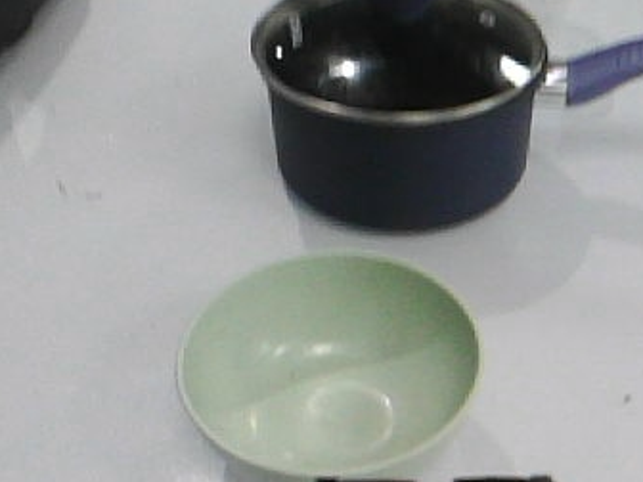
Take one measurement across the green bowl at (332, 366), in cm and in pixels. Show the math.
Real span ≈ 13.4 cm
Edge pixels: (178, 365), (479, 365)
Span in the image = 479 − 178 = 301 px
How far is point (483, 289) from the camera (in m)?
0.533
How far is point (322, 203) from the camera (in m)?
0.563
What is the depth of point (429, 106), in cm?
51.1
